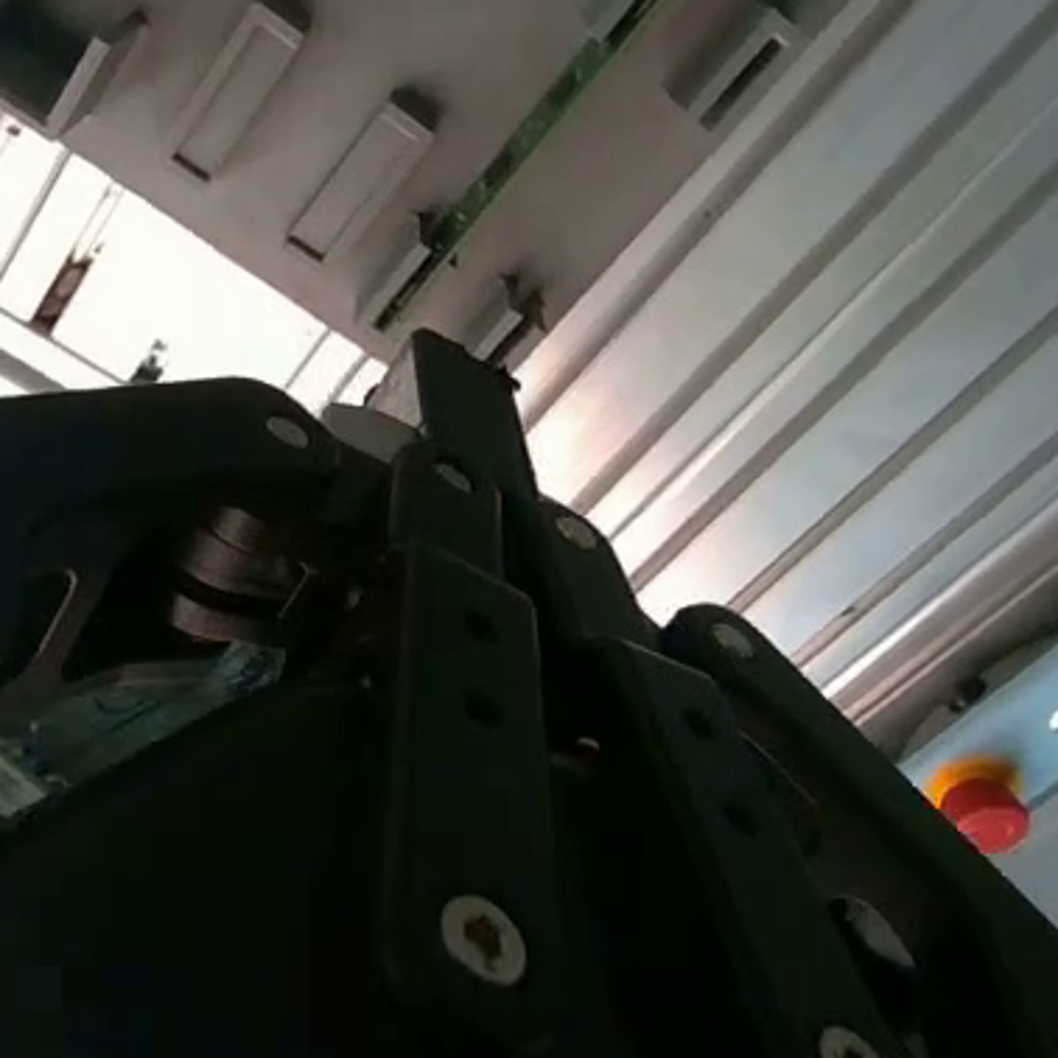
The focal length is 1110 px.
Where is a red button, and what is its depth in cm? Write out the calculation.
Location: (981, 807)
Edge pixels: (960, 784), (1019, 843)
Size in the image = sqrt((1019 - 960)^2 + (843 - 784)^2) = 83 px
Real size ≈ 3.0 cm
Distance from the camera = focal length * real size / size in the image = 1110 * 3.0 / 83 = 40.1 cm
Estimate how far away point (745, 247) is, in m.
0.361
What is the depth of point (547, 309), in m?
0.368
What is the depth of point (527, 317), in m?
0.351
